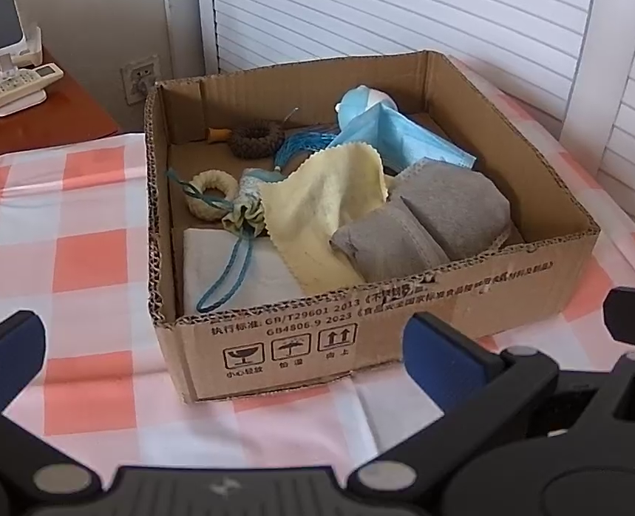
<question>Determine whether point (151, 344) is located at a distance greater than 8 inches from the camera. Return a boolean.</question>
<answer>True</answer>
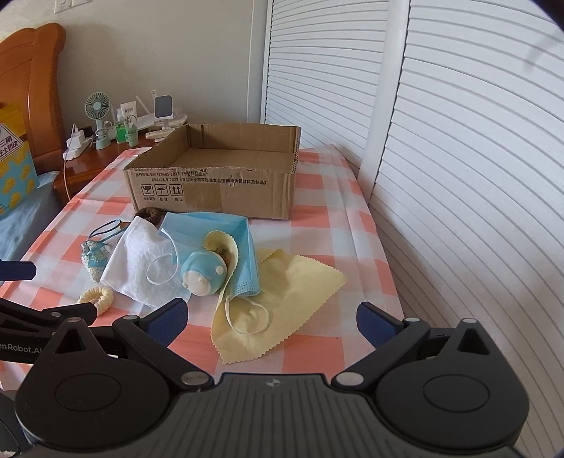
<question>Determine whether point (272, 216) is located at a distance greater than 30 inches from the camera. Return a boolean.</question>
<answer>False</answer>
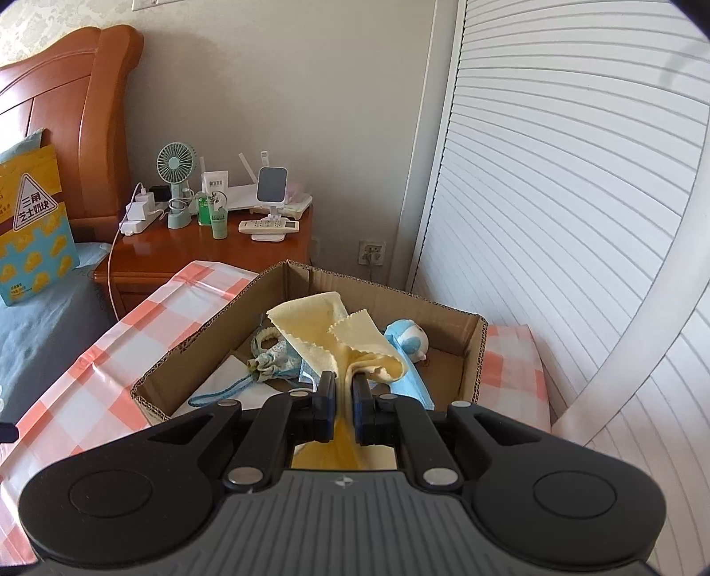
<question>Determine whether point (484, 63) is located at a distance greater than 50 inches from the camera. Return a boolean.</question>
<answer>False</answer>
